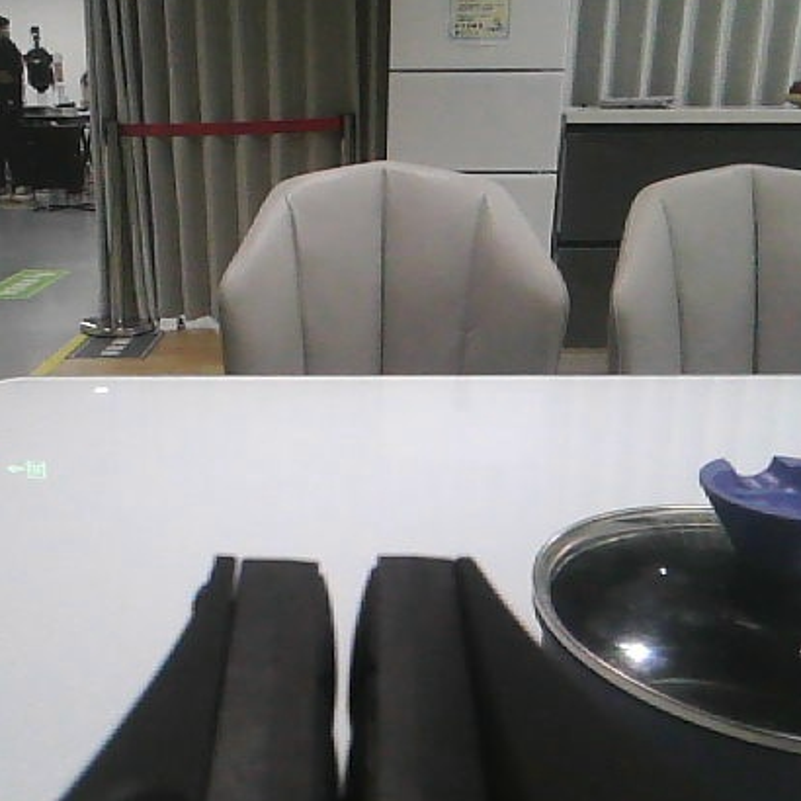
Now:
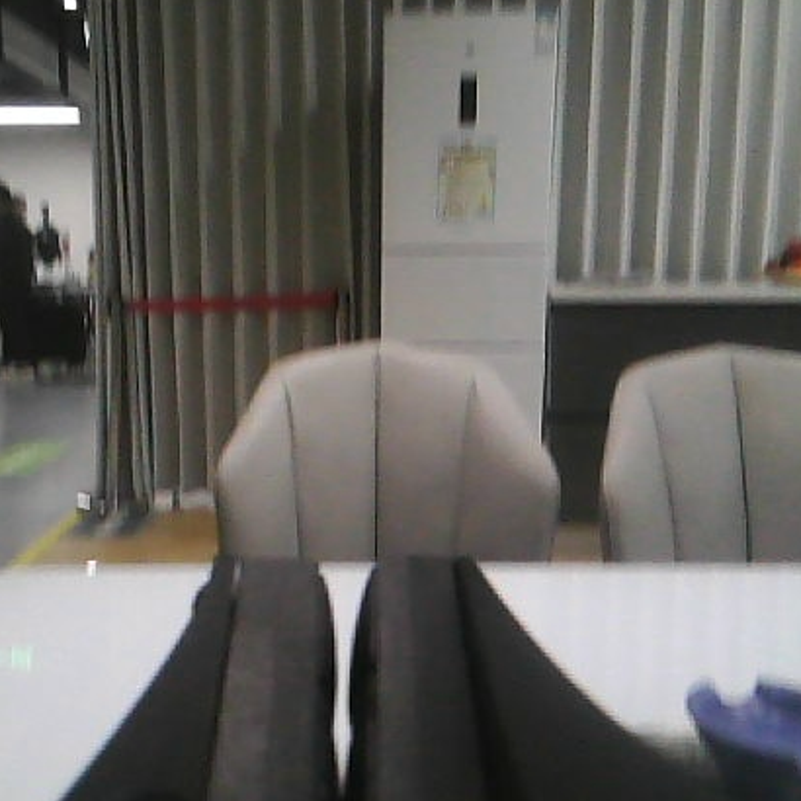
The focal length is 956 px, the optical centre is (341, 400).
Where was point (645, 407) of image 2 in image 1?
[661, 224]
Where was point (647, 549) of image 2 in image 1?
[654, 361]
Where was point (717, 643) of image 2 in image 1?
[722, 447]
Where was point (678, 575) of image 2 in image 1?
[686, 385]
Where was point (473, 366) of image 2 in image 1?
[484, 185]
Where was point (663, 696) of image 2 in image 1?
[665, 493]
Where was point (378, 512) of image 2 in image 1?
[384, 333]
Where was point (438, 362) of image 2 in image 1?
[448, 177]
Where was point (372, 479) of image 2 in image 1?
[378, 300]
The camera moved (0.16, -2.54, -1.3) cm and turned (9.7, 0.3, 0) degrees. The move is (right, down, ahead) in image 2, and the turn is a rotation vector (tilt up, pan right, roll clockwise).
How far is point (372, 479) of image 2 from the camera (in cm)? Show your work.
Same point in image 1: (378, 300)
Lens distortion: small
Without the rotation = (378, 300) rotated by (-9.7, -0.3, 0) degrees = (373, 462)
Parallax in y = 462 − 479 = -17 px
Pixels from centre = 462 − 400 = 62 px
Depth = (focal length × move down − pixels from centre × move ahead) / parallax = (956 × (-2.54) − 62 × (-1.3)) / (-17) = (-2428.24 − (-80.6)) / (-17) = -2347.64 / (-17) = 138.1 cm
